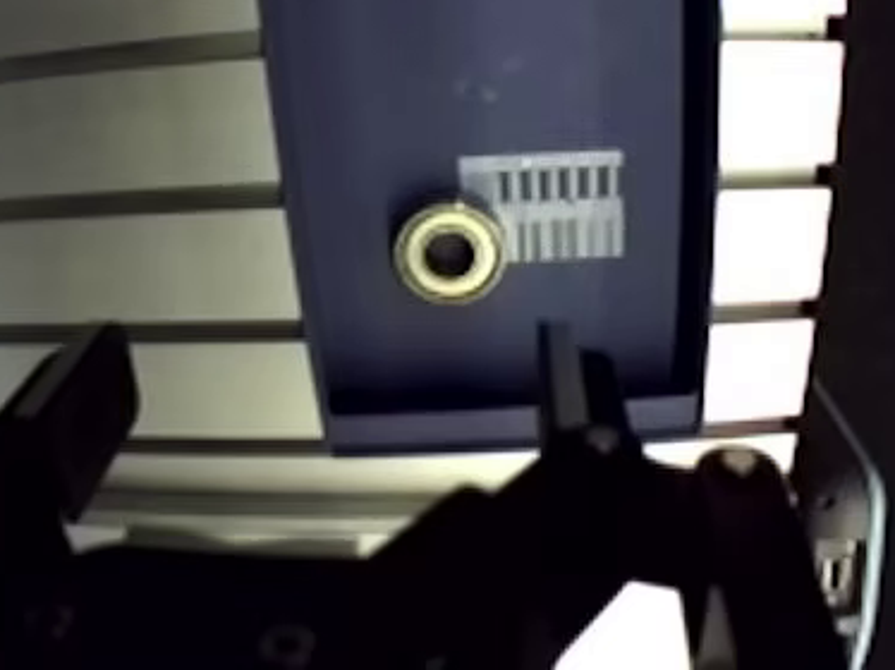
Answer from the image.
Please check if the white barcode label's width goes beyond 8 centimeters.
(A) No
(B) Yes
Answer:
(A) No
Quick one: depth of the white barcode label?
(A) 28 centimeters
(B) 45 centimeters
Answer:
(A) 28 centimeters
